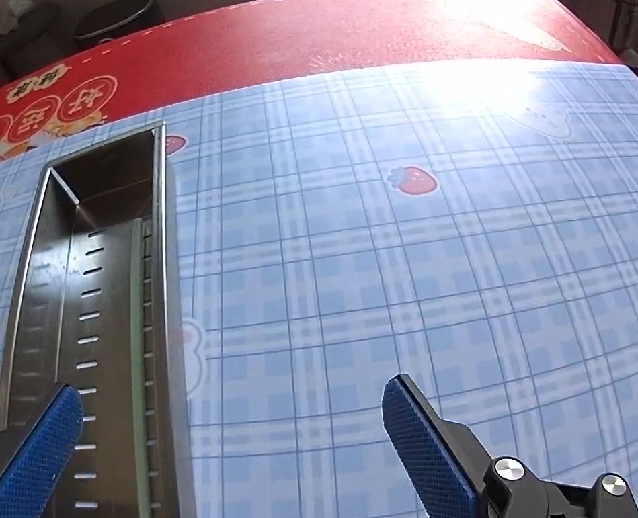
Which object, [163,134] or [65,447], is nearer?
[65,447]

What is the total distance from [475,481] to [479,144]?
0.243 metres

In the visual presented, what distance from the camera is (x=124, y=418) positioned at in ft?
0.595

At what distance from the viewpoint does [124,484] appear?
162 mm

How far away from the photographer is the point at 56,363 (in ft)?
0.650

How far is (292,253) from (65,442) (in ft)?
0.527

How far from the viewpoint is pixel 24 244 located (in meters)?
0.202

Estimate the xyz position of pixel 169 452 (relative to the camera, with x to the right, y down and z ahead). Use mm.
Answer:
(-53, 73, 136)

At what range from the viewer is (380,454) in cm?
16.8

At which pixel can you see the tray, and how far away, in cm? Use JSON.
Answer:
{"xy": [48, 303], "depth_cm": 20.6}

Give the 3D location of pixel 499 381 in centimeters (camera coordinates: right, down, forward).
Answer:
(9.0, 5.6, 18.1)

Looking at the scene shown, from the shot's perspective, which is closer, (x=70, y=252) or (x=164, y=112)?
(x=70, y=252)

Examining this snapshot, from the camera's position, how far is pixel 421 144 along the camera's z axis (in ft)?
0.884

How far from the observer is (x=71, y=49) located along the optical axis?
98.2cm

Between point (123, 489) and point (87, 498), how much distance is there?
0.022 meters

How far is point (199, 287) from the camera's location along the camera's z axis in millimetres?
222

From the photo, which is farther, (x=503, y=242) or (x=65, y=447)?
(x=503, y=242)

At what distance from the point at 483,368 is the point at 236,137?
0.729 ft
